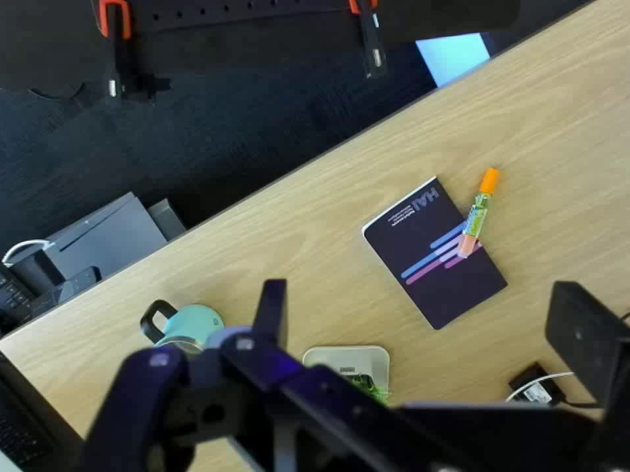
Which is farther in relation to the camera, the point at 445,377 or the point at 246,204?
the point at 445,377

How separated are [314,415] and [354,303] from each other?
0.680 meters

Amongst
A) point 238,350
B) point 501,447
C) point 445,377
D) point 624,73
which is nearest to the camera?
point 501,447

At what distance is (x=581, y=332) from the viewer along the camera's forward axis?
0.451ft

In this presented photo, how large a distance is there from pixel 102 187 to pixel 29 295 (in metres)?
0.635

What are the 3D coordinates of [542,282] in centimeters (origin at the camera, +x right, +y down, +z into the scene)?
(35.8, 7.3, 74.6)

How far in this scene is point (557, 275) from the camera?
0.742m

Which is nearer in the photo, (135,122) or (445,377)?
(445,377)

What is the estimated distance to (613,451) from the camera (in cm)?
7.2

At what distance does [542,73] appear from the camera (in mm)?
640

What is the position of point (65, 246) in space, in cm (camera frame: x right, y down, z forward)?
(-51.8, 2.1, 102.4)

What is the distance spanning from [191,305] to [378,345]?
0.306 metres

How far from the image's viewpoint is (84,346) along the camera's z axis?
778 mm

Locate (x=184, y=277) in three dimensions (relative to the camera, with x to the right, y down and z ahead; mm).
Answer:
(-197, 63, 739)

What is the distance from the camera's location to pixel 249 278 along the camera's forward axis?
2.431 feet

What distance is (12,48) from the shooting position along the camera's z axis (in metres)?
0.625

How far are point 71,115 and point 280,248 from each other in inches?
39.47

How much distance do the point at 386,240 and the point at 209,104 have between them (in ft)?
2.920

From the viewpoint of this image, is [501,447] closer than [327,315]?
Yes

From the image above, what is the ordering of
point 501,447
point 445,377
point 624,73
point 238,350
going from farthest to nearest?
1. point 445,377
2. point 624,73
3. point 238,350
4. point 501,447

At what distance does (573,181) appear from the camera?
0.690 metres

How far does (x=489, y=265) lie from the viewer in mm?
725

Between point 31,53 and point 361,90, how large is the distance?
92.9 cm
